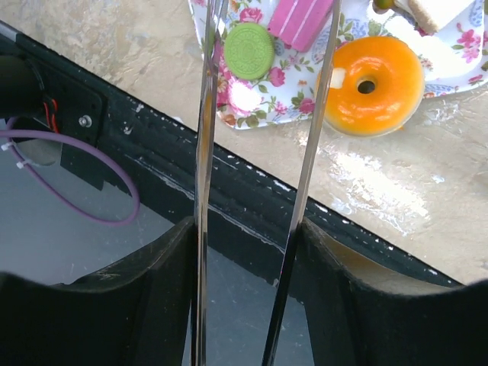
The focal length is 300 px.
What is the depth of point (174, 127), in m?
0.306
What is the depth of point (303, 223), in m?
0.132
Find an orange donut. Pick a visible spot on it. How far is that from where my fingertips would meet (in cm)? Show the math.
Where the fingertips would meet: pixel (247, 223), depth: about 14.9 cm
Orange donut: pixel (377, 83), depth: about 19.7 cm
Forward = object depth - fingertip depth = 19.7 - 14.9 = 4.8 cm
Right of the fingertips: about 8.6 cm
Down from the fingertips: about -8.7 cm
Total distance = sqrt(forward^2 + right^2 + down^2) = sqrt(4.8^2 + 8.6^2 + (-8.7)^2) = 13.1 cm
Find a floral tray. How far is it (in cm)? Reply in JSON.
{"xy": [453, 55], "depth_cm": 20.8}
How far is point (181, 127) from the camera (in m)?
0.305
